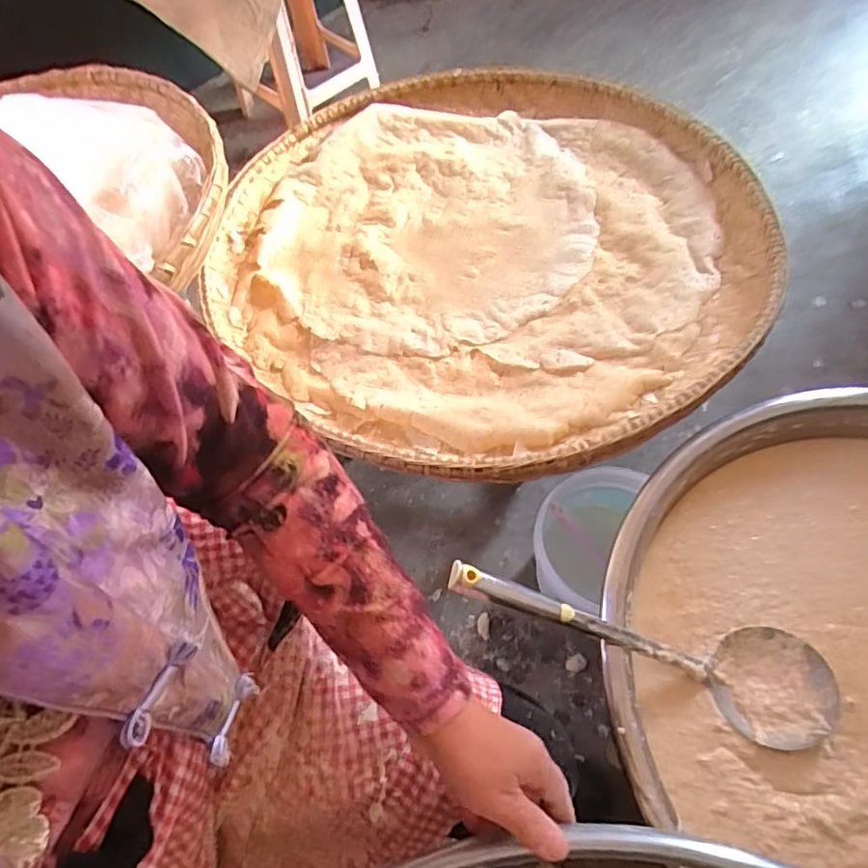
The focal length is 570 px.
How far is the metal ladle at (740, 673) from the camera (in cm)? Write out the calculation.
Opposite edges: (455, 560), (819, 745)
Real span ≈ 37.9 cm
Span in pixels = √((819 - 455)² + (745 - 560)²) = 408 px
Depth = focal length · real span / span in pixels = 570 · 37.9 / 408 = 52.9 cm
